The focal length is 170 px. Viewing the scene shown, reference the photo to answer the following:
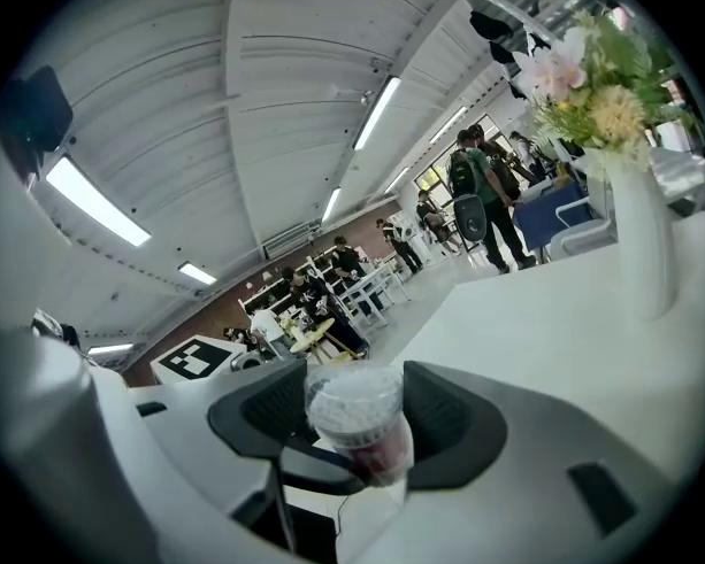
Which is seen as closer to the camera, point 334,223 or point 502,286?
point 502,286

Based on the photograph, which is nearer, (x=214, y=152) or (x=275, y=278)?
(x=214, y=152)

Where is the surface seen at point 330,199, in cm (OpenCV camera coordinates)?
(-45.6, -171.8, 337.6)

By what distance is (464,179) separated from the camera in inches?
49.95

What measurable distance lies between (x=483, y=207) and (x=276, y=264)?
172.48 inches

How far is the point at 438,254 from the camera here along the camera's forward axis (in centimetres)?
408.9

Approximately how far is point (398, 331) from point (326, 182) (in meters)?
3.202

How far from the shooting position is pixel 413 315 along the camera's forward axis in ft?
8.044

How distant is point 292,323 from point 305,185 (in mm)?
2646

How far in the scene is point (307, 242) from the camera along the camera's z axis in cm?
451.2

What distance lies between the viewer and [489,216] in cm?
139.4

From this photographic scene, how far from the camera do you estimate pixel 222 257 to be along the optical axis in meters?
3.255

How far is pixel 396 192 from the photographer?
4705 millimetres

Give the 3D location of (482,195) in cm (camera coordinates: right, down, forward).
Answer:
(121.4, -80.4, 129.0)

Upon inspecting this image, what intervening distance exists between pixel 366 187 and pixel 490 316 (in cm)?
506.5

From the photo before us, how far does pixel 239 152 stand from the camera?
1359mm

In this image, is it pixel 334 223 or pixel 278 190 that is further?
pixel 334 223

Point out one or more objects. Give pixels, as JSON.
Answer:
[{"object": "white table", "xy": [533, 323]}, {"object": "cotton swab container", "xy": [373, 441]}]
